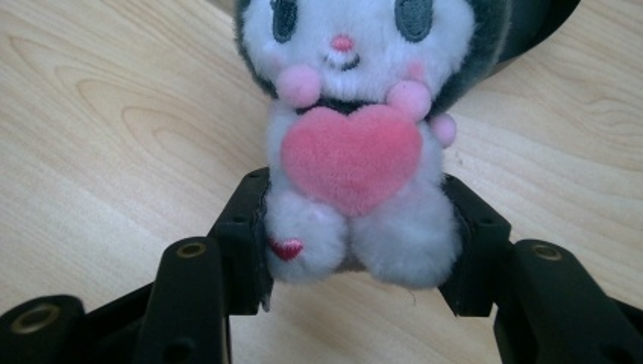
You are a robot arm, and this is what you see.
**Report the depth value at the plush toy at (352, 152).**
5.9 cm

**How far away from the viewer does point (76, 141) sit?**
17.9 cm

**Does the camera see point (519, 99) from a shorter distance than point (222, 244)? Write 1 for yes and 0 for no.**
0

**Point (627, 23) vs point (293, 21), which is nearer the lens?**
point (293, 21)

